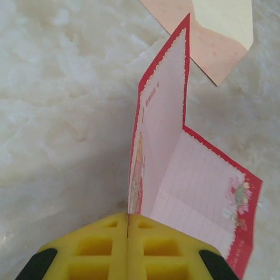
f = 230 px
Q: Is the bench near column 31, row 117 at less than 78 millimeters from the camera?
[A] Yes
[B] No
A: [B] No
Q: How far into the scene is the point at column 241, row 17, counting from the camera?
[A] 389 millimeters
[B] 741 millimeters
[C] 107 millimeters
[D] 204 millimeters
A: [A] 389 millimeters
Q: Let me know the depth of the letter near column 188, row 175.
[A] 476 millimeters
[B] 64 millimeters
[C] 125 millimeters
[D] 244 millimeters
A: [D] 244 millimeters
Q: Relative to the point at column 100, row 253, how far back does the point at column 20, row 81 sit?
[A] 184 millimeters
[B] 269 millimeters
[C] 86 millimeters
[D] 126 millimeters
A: [D] 126 millimeters
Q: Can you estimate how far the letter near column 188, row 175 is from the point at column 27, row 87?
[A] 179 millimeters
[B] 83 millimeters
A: [A] 179 millimeters
